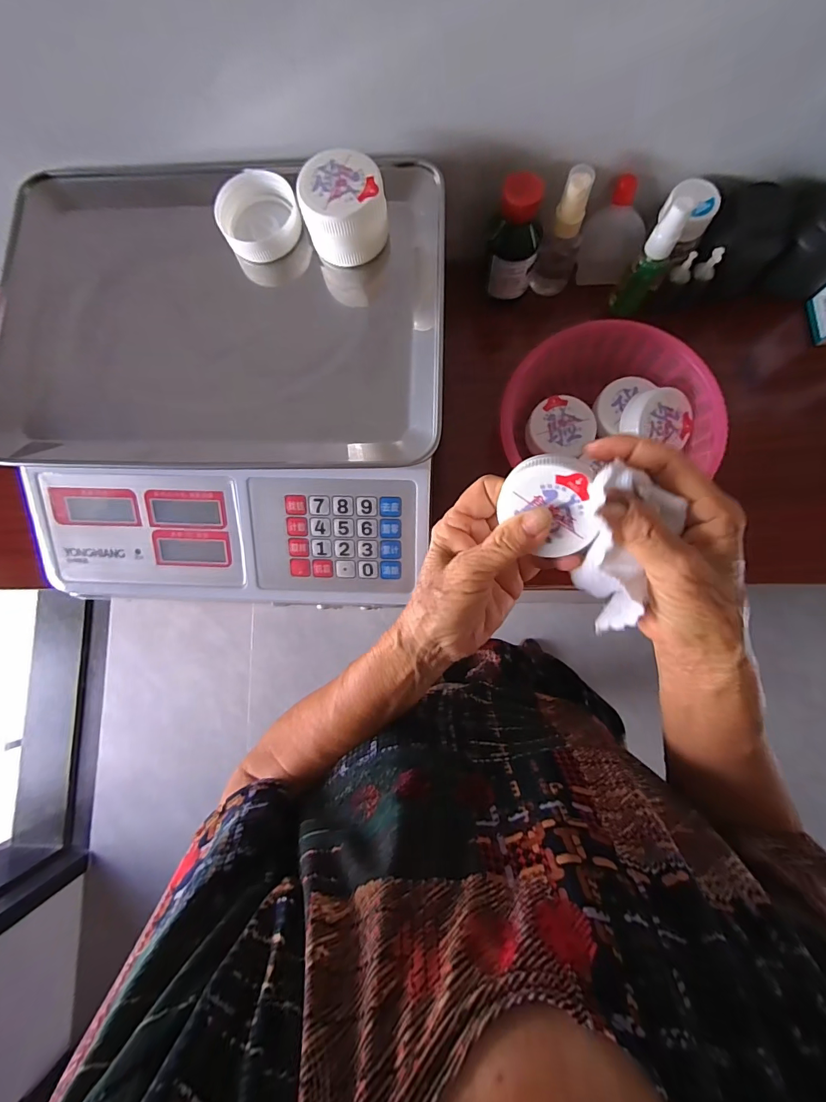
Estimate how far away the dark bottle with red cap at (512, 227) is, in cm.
35.5
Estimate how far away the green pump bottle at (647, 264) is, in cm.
35.5
